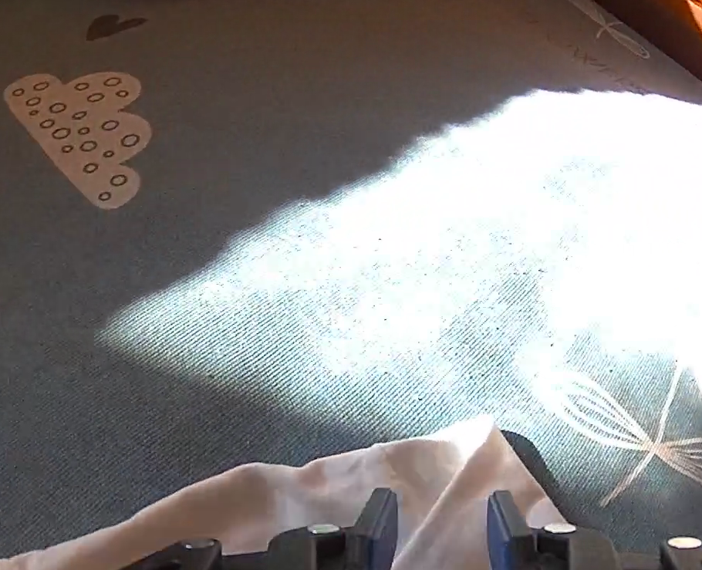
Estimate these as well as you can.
Now determine: point column 599, row 174 or point column 524, row 39, which is farther from the camera?
Answer:
Point column 524, row 39.
Now determine: point column 642, row 523 or point column 592, row 189, which is farther from the camera?
Answer:
Point column 592, row 189.
Now determine: point column 517, row 83 or point column 576, row 278, which is farther from the camera?
Answer:
Point column 517, row 83.
Give the depth of point column 695, row 517 relative to the camera.
Answer:
20.4 cm.
Can you estimate how far point column 599, row 174 is from point column 642, row 523?
Answer:
22.2 cm.
